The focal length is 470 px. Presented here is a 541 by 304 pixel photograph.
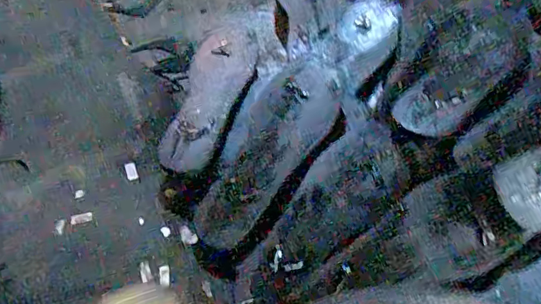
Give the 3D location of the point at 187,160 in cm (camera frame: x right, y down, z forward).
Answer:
(-10.5, 1.1, 58.9)

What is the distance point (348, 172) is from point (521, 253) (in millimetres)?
182

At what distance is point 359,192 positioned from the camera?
0.502m

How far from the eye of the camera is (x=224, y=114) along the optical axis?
60.3 centimetres

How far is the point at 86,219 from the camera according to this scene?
55.8 centimetres

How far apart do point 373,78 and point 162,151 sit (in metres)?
0.295

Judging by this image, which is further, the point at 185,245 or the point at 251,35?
the point at 251,35

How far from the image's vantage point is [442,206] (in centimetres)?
47.0

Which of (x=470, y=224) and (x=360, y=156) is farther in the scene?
(x=360, y=156)

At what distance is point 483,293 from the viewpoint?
43.7 cm

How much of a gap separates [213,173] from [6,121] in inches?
10.61

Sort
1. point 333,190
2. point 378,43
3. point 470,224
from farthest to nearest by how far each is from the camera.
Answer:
point 378,43 → point 333,190 → point 470,224

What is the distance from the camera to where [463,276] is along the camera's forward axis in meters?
0.447

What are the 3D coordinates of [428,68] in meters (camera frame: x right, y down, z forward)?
(0.189, -0.100, 0.562)

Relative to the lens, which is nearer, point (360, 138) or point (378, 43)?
point (360, 138)

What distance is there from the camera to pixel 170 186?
0.577 m

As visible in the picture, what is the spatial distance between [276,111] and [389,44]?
0.203 m

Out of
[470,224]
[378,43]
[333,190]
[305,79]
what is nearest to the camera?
[470,224]

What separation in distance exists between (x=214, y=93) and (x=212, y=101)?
0.011 meters

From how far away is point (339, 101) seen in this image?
22.07 inches

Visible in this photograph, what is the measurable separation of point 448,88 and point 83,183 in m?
0.450

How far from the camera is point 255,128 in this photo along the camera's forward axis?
22.97 inches
